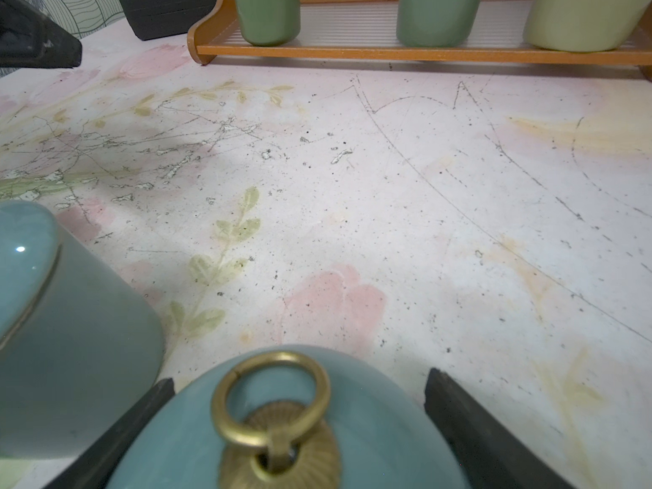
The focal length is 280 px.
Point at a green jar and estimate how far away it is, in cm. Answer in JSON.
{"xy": [437, 5], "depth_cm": 27.1}
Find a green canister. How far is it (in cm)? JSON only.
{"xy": [584, 15], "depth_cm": 23.0}
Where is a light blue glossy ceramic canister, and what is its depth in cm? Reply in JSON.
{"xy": [31, 342], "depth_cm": 9.1}
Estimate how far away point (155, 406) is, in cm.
8.3
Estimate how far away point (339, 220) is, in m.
0.202
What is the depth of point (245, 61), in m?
0.383
